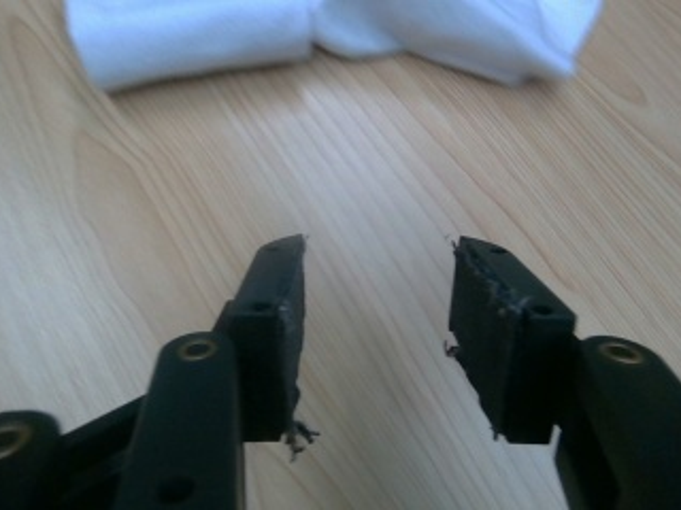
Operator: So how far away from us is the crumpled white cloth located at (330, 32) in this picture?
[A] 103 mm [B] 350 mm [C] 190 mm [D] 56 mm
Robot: [C]
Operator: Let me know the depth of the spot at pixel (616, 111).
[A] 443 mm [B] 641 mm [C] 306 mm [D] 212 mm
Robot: [D]
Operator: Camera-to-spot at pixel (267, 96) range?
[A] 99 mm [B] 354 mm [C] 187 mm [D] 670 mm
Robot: [C]
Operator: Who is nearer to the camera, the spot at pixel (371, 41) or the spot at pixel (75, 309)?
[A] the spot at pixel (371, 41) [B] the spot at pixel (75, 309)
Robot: [B]
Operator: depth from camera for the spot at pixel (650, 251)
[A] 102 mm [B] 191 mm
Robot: [B]
